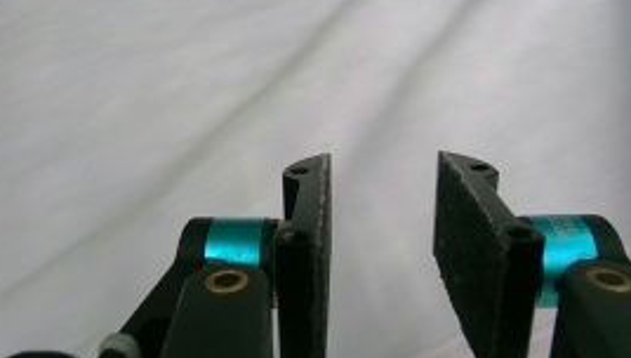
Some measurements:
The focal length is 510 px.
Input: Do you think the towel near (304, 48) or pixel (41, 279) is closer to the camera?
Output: pixel (41, 279)
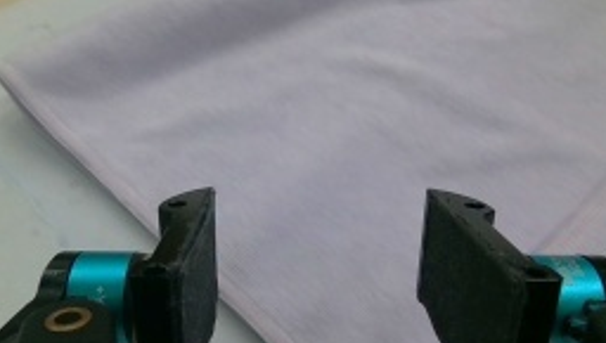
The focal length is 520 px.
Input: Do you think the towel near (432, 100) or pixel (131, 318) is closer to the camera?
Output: pixel (131, 318)
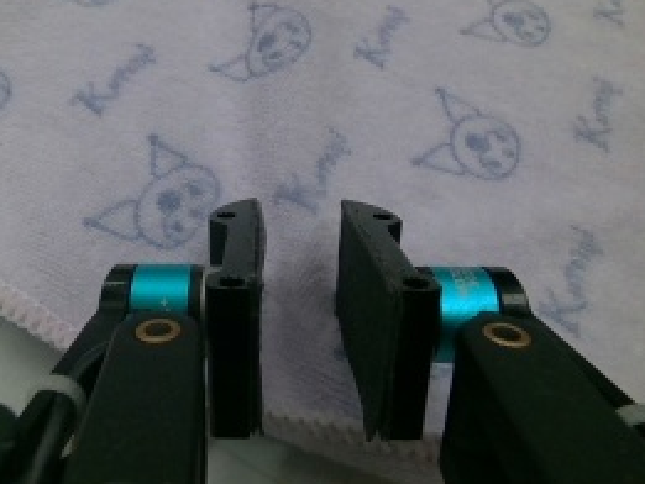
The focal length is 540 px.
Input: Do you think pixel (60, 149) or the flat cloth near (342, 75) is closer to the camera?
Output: pixel (60, 149)
